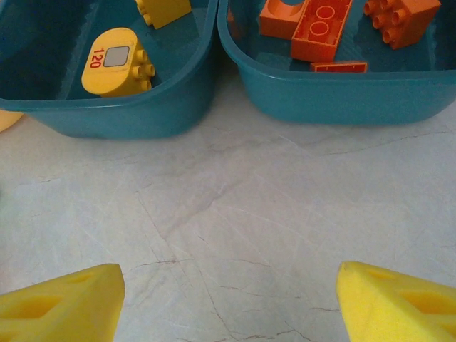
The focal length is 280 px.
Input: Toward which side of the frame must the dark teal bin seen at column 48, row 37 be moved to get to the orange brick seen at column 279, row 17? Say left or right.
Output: right
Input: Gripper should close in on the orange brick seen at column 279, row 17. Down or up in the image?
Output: up
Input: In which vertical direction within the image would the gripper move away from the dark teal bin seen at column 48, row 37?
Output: down
